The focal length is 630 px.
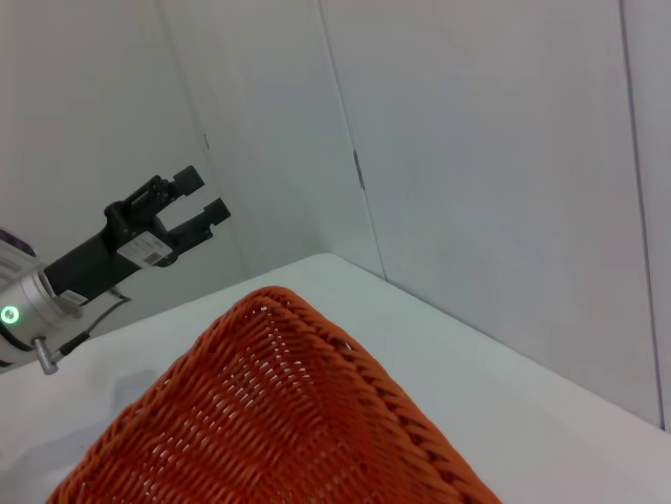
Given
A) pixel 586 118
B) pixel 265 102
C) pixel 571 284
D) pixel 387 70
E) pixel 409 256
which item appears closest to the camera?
pixel 586 118

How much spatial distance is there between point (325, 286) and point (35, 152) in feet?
2.66

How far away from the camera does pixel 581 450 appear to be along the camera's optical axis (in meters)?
0.44

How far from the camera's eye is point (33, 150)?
1321 mm

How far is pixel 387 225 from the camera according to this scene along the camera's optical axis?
0.73 m

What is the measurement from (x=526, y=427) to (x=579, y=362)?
2.56 inches

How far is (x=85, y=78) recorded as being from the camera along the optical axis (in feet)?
4.38

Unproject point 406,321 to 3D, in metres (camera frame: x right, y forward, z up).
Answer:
(0.069, 0.690, -0.075)

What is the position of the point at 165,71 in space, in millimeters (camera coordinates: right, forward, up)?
(-392, 1411, 400)

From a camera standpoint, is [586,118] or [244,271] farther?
[244,271]

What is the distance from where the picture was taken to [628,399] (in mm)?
451

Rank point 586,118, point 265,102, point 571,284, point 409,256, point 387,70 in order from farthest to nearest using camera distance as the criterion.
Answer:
point 265,102
point 409,256
point 387,70
point 571,284
point 586,118

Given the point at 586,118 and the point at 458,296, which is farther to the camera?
the point at 458,296

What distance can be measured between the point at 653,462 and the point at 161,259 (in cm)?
47.6

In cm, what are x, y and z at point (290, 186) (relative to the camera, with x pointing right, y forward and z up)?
(-8.4, 102.2, 10.8)

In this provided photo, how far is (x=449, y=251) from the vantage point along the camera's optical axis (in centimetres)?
61.4

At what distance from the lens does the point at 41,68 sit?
1.29 m

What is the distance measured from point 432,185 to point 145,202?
0.27m

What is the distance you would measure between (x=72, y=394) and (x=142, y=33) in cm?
89.3

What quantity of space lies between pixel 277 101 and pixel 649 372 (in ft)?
2.17

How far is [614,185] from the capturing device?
383mm

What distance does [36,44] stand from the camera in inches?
50.37

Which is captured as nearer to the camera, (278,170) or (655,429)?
(655,429)
